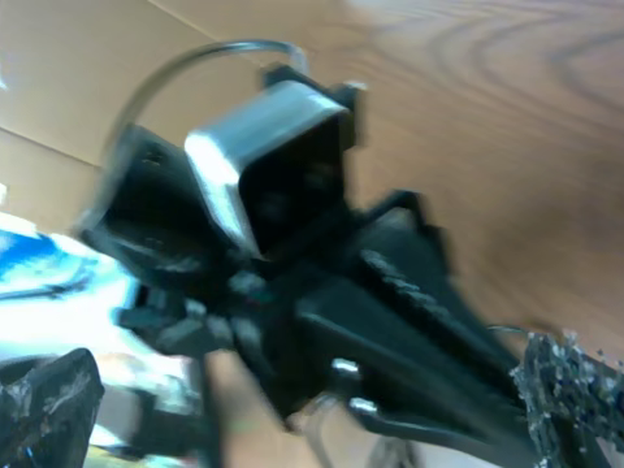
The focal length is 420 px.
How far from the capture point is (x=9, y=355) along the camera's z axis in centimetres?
29.3

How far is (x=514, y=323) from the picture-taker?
317 millimetres

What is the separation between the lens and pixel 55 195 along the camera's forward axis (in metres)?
0.96

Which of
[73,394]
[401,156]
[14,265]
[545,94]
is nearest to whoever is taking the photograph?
[73,394]

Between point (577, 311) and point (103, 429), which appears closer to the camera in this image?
point (577, 311)

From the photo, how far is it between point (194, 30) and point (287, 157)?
91.4cm

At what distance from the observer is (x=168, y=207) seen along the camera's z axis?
19.3cm

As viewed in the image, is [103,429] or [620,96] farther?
[103,429]

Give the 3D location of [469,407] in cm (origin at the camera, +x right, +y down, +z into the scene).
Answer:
(4.2, 4.7, 11.5)

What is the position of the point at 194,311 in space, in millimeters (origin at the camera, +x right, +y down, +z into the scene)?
(-67, 44, 236)

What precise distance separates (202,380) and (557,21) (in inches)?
27.92

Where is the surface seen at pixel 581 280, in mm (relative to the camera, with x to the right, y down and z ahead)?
(181, 31, 288)

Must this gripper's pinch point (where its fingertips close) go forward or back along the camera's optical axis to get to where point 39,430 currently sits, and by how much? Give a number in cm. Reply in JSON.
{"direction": "back", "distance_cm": 2.0}

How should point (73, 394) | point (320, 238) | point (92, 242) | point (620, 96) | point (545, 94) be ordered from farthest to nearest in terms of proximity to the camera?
point (545, 94)
point (620, 96)
point (92, 242)
point (320, 238)
point (73, 394)

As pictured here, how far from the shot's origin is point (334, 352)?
143 mm

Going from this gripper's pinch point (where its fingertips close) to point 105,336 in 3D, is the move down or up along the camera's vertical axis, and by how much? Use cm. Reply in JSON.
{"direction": "down", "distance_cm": 3.1}

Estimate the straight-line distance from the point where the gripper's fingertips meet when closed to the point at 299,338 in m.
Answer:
0.06

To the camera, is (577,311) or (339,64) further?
(339,64)

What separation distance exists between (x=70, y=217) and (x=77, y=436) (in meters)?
1.06

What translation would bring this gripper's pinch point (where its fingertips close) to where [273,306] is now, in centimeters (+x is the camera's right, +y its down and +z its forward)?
(-1.0, -0.9, 5.5)

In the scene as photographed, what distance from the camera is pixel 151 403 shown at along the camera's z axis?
0.65 meters

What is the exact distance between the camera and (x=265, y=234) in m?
0.14

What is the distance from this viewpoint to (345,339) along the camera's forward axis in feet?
0.44

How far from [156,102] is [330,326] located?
3.084 feet

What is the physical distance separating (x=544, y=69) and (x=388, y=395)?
1.165 feet

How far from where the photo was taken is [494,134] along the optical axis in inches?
15.69

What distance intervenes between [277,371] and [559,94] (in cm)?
34.0
